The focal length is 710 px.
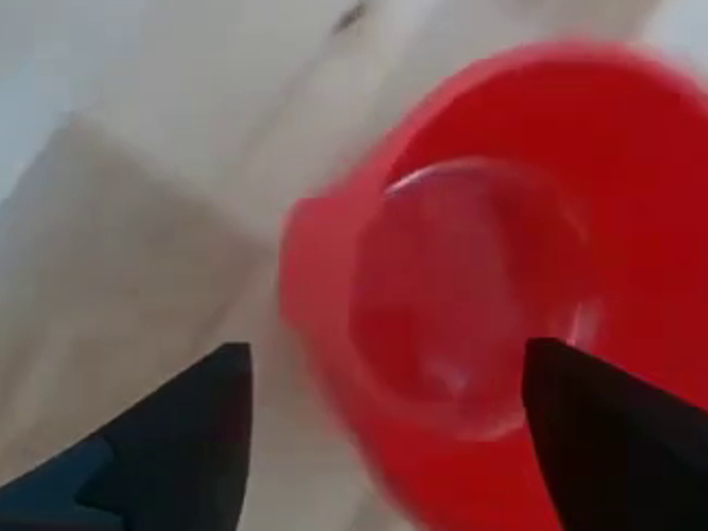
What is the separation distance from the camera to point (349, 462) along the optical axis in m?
0.152

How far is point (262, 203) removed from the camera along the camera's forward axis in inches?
5.68

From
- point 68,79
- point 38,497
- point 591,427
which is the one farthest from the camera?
point 68,79

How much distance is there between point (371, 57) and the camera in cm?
15.1

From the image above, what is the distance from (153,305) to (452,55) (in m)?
0.084

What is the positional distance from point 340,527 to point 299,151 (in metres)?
0.080

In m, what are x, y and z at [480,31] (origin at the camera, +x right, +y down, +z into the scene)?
(0.028, -0.053, 0.159)

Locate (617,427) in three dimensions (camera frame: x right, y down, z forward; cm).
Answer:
(2.9, 1.8, 8.0)

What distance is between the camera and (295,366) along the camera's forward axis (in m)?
0.147

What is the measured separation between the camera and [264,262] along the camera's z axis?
14.5 centimetres

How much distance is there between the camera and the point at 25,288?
130mm

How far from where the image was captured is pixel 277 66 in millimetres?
145

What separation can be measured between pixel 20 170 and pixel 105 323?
3.3cm

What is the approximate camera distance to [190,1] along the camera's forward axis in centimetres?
13.8

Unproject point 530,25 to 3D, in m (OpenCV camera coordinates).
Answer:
(0.040, -0.055, 0.163)

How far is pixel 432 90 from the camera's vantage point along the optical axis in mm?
156

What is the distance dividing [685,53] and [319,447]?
0.130 meters

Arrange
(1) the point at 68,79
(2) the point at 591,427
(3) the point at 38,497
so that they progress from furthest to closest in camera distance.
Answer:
(1) the point at 68,79 > (2) the point at 591,427 > (3) the point at 38,497

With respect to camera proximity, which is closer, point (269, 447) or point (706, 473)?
point (706, 473)

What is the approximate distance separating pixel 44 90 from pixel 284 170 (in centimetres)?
4.9

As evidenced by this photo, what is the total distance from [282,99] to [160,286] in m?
0.046

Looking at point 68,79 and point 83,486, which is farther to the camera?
point 68,79
